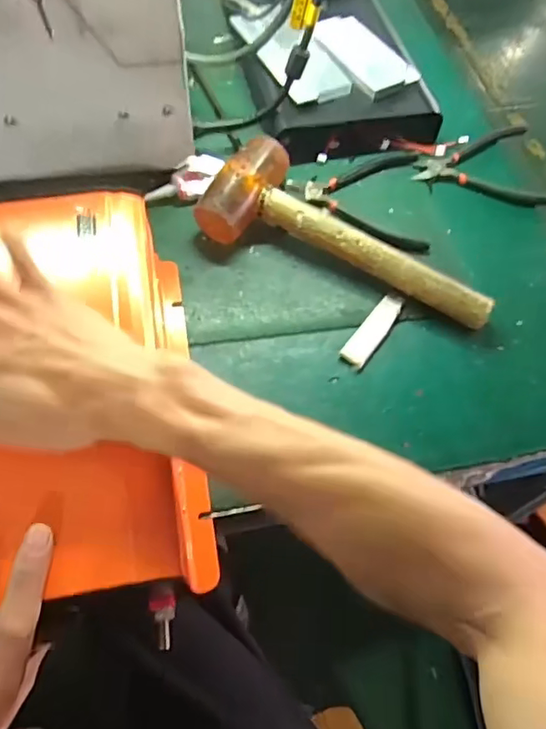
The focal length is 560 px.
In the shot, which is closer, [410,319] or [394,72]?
[410,319]

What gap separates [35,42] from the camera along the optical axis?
45.3 cm

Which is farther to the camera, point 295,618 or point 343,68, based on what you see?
point 295,618

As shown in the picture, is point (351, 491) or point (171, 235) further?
point (171, 235)

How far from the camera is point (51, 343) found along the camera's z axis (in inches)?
12.42

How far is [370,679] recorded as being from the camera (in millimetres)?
918

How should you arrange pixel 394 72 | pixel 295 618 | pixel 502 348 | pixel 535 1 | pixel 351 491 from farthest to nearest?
pixel 535 1 → pixel 295 618 → pixel 394 72 → pixel 502 348 → pixel 351 491

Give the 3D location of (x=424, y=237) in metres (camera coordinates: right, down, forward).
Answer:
(0.149, -0.125, 0.554)

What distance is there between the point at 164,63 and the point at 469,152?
1.103ft

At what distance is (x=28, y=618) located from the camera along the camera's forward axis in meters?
0.288

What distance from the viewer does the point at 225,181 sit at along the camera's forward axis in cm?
50.9

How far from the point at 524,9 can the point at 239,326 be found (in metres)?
2.527

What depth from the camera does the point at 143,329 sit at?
1.253 ft

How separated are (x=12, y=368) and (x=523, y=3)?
2735 millimetres

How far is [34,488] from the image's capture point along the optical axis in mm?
324

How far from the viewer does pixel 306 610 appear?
995mm

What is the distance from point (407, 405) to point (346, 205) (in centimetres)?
22.2

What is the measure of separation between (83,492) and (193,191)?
33.6cm

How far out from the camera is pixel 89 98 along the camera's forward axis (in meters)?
0.496

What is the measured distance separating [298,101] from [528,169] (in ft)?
4.401

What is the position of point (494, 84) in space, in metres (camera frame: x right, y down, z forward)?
(0.763, -0.961, 1.933)

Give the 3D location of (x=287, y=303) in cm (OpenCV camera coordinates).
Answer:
(1.3, -5.5, 50.6)

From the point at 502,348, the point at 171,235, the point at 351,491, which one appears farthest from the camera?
the point at 171,235
